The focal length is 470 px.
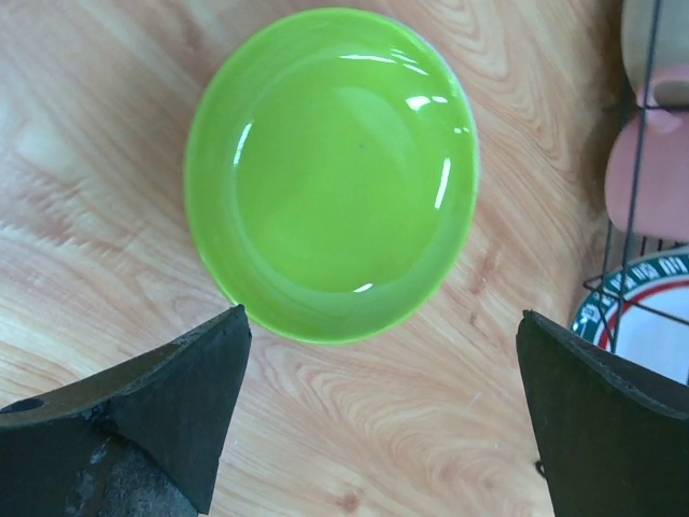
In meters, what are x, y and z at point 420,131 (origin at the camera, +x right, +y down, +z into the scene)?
(0.040, -0.066, 0.240)

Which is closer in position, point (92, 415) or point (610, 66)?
point (92, 415)

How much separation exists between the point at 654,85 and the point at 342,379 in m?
0.246

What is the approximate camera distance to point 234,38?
202 millimetres

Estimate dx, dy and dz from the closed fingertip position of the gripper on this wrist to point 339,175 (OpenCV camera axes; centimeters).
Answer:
(-1.4, -6.0, 8.0)

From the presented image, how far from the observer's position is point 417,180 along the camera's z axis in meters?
0.247

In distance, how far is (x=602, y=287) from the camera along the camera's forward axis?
31.7 cm

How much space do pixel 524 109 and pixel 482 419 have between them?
0.217 metres

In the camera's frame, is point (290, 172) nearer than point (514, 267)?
Yes

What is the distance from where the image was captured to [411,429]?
30.1cm

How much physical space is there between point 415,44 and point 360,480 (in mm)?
253

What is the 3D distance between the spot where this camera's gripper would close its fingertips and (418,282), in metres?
0.107

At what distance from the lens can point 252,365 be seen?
0.787 feet

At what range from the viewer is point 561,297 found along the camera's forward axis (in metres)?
0.339

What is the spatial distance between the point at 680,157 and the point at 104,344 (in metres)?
0.315

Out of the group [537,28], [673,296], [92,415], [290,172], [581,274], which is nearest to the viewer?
[92,415]

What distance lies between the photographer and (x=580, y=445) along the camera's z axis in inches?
3.79

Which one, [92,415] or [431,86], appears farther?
[431,86]

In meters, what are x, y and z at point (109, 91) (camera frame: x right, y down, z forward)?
(-0.090, -0.064, 0.187)

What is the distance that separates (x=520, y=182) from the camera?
0.294 metres

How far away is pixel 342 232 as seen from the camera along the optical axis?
236 mm

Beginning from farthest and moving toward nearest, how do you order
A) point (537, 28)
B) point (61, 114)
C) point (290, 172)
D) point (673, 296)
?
point (673, 296) > point (537, 28) > point (290, 172) > point (61, 114)

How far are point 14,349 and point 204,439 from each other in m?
0.124

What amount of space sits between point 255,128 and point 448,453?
0.254m

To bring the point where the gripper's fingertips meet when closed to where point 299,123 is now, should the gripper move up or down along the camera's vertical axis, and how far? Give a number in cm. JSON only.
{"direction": "up", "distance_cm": 8.0}

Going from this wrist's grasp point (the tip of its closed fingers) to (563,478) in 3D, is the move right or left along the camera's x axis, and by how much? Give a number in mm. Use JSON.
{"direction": "right", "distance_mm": 40}

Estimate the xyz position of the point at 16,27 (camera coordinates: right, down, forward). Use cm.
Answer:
(-11.3, -8.0, 17.2)
